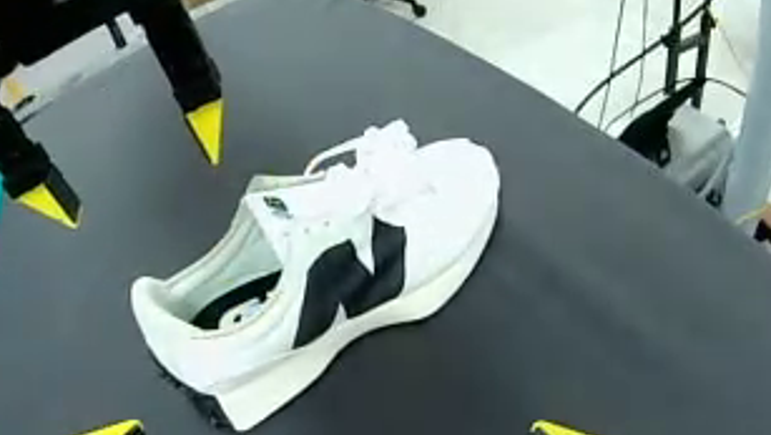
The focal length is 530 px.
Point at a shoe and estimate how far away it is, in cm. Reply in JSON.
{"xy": [335, 255], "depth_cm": 33.0}
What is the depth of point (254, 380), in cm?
33.7
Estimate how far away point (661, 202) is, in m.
0.38
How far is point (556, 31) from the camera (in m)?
2.10
